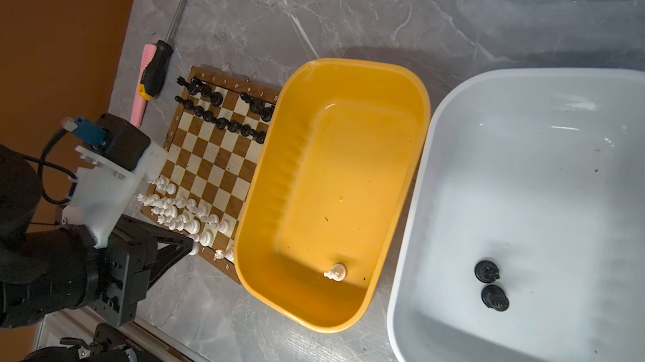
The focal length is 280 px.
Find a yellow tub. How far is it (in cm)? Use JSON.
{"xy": [347, 133], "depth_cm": 33.9}
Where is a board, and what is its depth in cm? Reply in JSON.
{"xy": [211, 164], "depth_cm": 41.1}
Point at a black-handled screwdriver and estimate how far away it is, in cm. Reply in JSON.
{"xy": [155, 72], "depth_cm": 48.5}
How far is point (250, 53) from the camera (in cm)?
42.3
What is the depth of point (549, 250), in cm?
24.7
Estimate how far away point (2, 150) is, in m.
0.144
